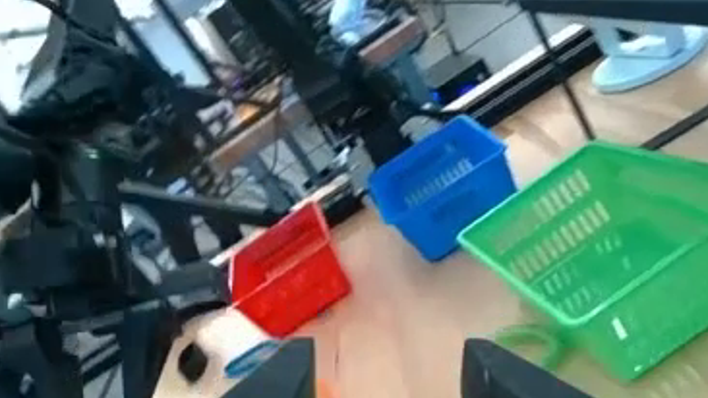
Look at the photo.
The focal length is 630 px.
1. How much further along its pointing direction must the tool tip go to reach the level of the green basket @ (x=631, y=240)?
~0.278 meters
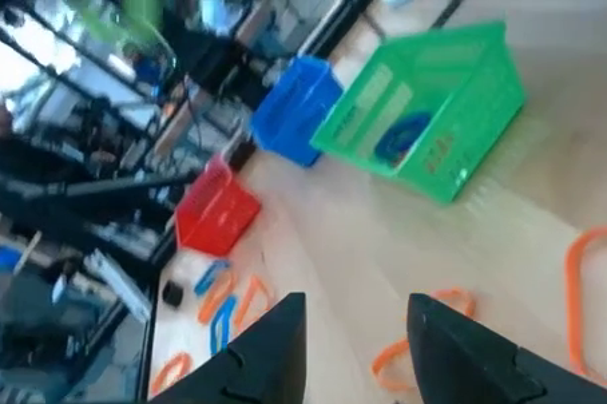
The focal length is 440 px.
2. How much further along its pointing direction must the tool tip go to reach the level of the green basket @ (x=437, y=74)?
~0.277 meters
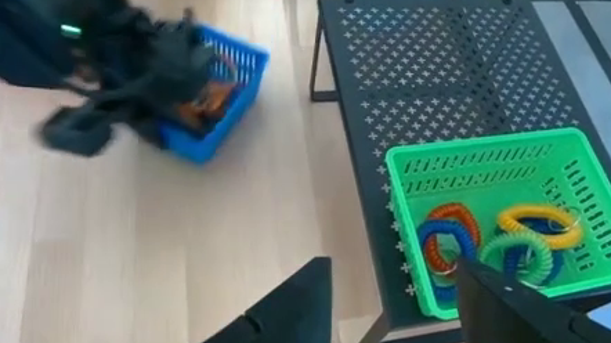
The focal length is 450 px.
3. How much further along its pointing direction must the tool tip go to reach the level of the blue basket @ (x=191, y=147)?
~0.364 meters
